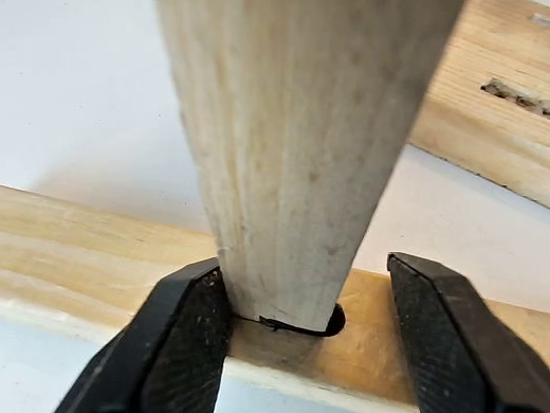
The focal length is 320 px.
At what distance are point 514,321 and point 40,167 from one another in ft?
0.556

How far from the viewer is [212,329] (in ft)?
0.240

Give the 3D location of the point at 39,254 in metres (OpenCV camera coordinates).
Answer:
(-0.072, 0.015, 0.105)

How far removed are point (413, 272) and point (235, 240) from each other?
4.4cm

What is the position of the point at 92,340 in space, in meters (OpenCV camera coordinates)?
(-0.052, 0.039, 0.094)

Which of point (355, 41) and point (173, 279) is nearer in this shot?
point (355, 41)

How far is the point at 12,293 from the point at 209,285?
0.214 feet

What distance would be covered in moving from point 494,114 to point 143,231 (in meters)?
0.146

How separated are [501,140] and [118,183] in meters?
0.156

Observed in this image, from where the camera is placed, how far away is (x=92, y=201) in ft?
0.401

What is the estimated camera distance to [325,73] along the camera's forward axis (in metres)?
0.037

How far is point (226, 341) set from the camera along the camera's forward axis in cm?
8.1

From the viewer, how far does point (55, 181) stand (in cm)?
12.7

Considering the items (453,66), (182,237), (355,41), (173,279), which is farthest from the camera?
(453,66)

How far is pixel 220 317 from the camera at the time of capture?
0.257ft

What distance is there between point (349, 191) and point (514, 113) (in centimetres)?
13.0

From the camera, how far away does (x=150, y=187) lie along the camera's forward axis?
128 mm

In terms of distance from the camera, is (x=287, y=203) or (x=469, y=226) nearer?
(x=287, y=203)

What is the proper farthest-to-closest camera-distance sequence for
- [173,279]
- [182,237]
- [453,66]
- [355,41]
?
[453,66] > [182,237] > [173,279] > [355,41]

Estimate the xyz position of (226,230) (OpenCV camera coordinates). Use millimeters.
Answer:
(-9, 5, 61)

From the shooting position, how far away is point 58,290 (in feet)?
0.322

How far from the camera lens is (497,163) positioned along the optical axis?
13.8 cm

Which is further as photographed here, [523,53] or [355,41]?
[523,53]
